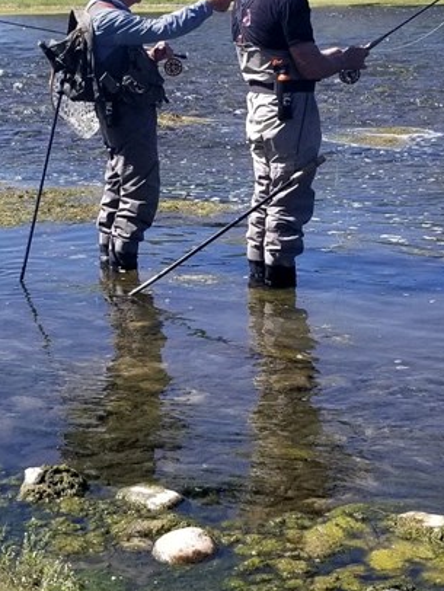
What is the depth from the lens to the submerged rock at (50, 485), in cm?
487.1
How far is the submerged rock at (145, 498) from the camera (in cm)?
476.2
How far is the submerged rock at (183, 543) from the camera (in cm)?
428.9
